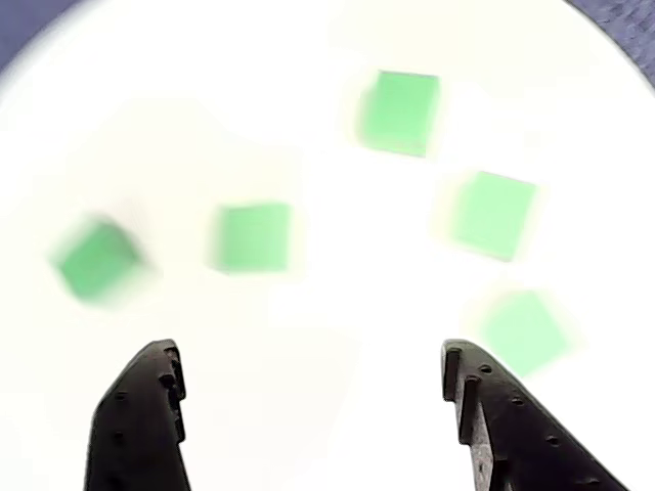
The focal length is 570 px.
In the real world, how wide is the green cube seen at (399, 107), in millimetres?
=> 24 millimetres.
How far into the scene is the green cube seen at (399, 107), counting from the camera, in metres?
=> 0.189 metres.
